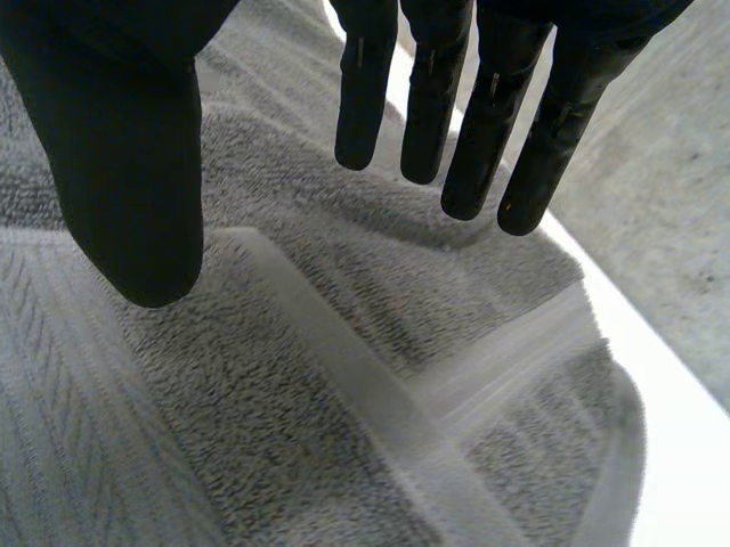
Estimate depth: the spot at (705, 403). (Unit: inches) 17.9 inches
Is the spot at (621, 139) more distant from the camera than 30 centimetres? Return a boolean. true
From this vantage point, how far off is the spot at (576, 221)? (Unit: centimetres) 57.1 centimetres
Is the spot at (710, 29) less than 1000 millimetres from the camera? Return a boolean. true
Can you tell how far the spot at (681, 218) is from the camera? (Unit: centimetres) 49.4 centimetres
